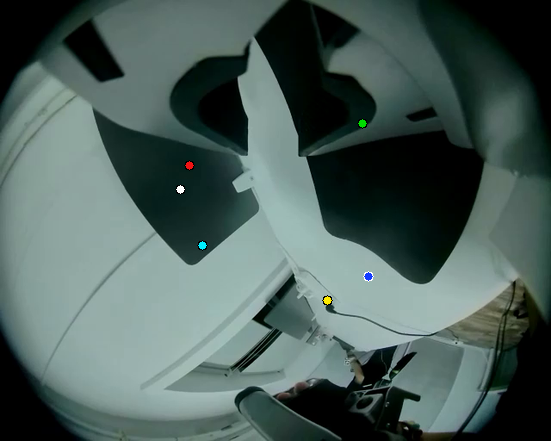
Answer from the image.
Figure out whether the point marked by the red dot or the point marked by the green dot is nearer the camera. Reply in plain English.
The nearer one is the point marked by the green dot.

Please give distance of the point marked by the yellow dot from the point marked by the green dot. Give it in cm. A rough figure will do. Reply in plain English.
About 65cm, straight-line.

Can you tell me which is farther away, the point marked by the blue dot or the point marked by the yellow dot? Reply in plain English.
The point marked by the yellow dot is the farther one.

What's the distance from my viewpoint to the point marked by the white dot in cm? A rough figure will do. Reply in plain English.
Approximately 23cm.

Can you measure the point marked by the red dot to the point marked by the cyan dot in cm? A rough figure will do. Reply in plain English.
It's about 19cm.

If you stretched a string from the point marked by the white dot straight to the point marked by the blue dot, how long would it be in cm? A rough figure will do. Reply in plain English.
I get 45cm.

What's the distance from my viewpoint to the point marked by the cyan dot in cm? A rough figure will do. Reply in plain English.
I'd say 29cm.

